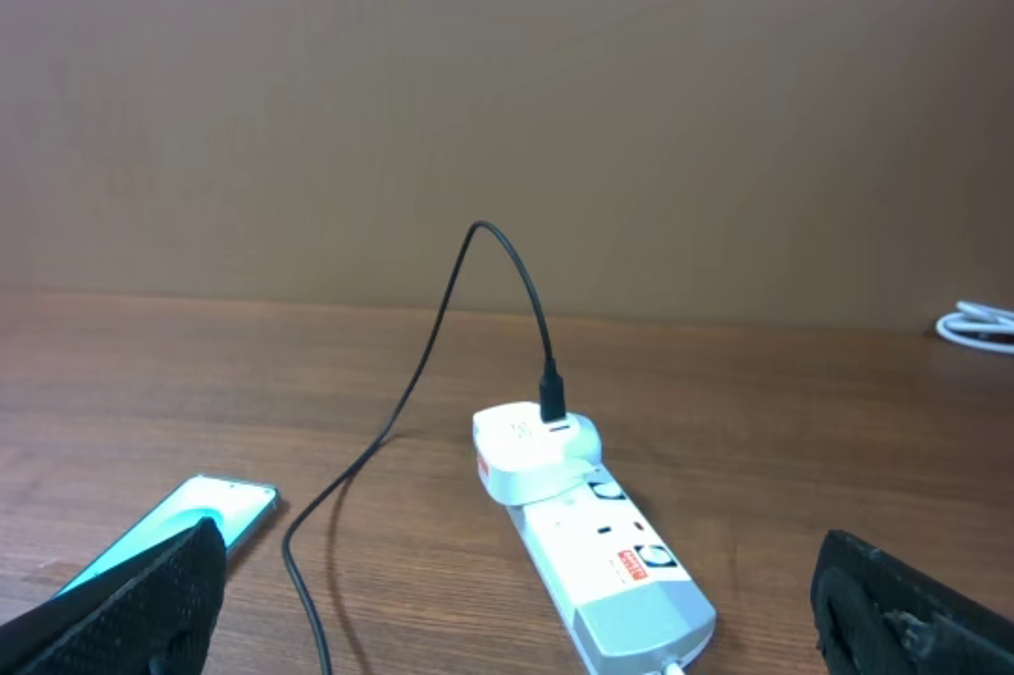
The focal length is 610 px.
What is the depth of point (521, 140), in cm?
58.0
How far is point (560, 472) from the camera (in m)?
0.341
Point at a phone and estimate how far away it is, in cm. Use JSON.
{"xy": [234, 502], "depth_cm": 37.1}
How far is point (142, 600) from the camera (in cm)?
7.4
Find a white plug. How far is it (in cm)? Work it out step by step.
Location: (536, 457)
Opposite edges: (476, 462), (598, 435)
Span in the image = sqrt((598 - 476)^2 + (462 - 435)^2) = 125 px
Real span ≈ 7.1 cm
Depth = focal length * real span / span in the image = 610 * 7.1 / 125 = 34.6 cm
